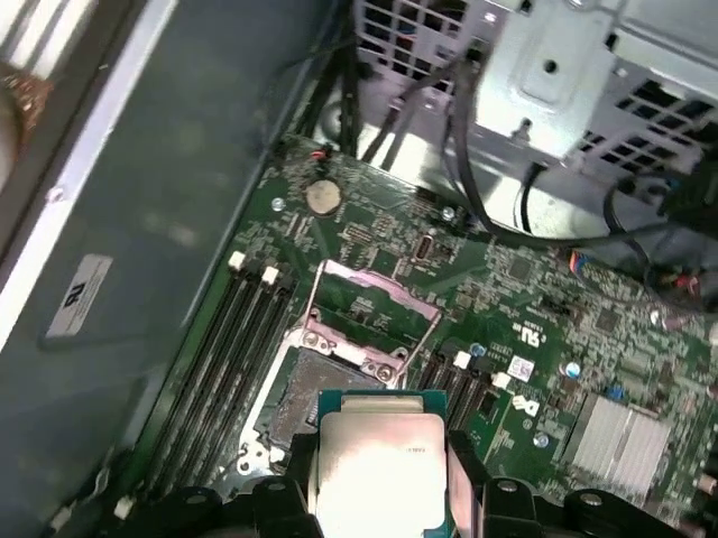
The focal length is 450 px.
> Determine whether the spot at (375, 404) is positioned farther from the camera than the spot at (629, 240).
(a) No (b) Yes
(a)
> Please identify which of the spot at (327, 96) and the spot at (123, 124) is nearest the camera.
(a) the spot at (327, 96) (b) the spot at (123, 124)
(b)
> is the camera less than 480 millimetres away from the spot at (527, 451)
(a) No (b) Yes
(b)
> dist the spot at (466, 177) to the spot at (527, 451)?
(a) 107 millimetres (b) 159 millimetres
(b)
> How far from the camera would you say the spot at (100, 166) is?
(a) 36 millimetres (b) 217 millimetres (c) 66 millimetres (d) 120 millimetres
(d)
